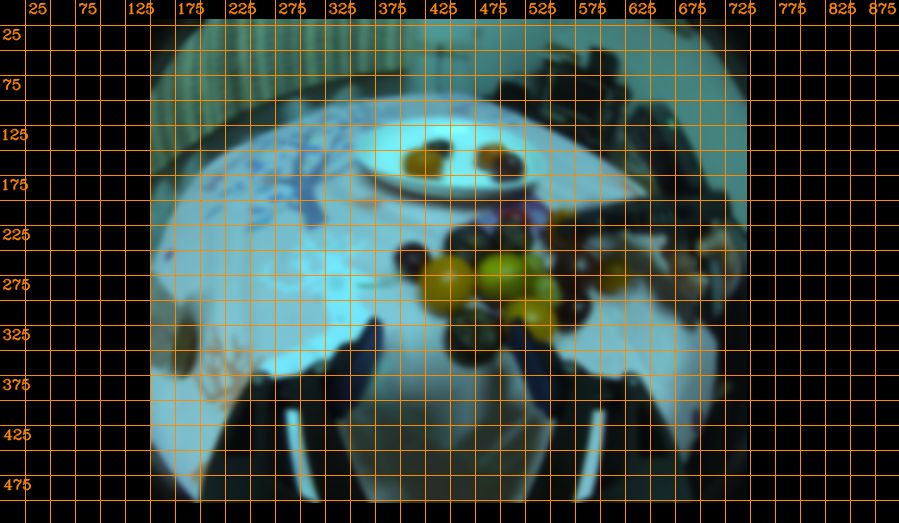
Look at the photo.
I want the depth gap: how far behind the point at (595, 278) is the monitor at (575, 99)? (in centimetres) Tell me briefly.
Approximately 85.3cm.
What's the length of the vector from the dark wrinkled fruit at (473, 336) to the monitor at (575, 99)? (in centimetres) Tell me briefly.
Around 162.5cm.
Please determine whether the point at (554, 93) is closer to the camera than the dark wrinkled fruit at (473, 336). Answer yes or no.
No
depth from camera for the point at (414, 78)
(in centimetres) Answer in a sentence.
Its depth is about 88.4cm.
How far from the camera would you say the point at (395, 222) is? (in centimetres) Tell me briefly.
Looks like 21.1cm.
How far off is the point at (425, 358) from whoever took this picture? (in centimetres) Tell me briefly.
13.7cm.
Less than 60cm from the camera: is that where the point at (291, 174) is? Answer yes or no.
Yes
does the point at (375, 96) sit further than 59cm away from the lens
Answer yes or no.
Yes
